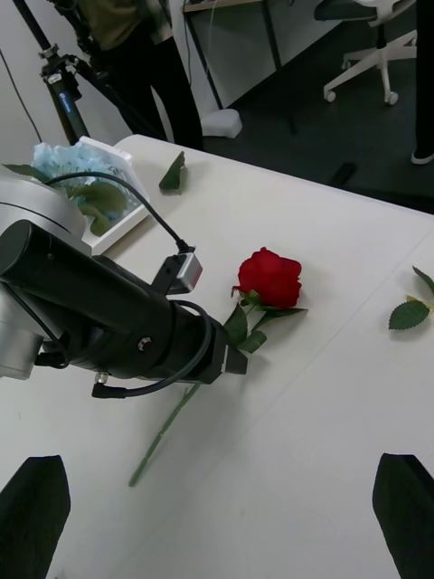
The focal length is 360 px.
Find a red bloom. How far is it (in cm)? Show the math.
Location: (275, 280)
Endpoints: (240, 266), (299, 291)
Apparent size = sqrt((299 - 240)^2 + (291 - 266)^2) = 64 px
Real size ≈ 7.7 cm
Distance = focal length * real size / apparent size = 360 * 7.7 / 64 = 43.3 cm
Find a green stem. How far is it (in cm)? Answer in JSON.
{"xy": [187, 396], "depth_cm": 41.4}
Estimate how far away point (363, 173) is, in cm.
164.4
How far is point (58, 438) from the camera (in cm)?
45.2
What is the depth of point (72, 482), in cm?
40.5
